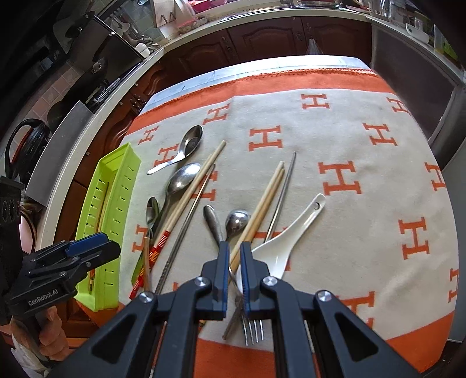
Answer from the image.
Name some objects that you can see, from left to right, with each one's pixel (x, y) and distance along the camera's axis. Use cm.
1. wooden chopstick: [100, 217]; 29.4 cm
2. green plastic basket: [107, 201]; 30.3 cm
3. wooden chopstick: [147, 285]; 19.0 cm
4. metal spoon: [152, 208]; 23.5 cm
5. metal chopstick: [162, 281]; 19.2 cm
6. metal spoon: [178, 183]; 23.6 cm
7. metal spoon: [191, 140]; 27.5 cm
8. metal spoon: [236, 219]; 19.4 cm
9. wooden chopstick: [257, 218]; 18.7 cm
10. metal chopstick: [272, 226]; 17.7 cm

